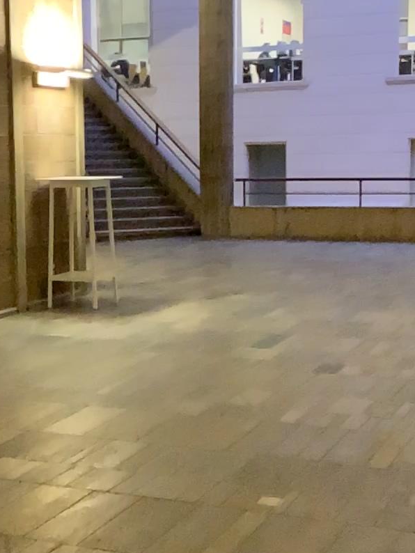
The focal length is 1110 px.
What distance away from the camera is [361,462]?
4907mm

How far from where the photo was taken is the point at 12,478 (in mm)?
4757

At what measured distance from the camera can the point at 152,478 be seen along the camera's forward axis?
15.6 feet

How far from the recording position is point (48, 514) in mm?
4310
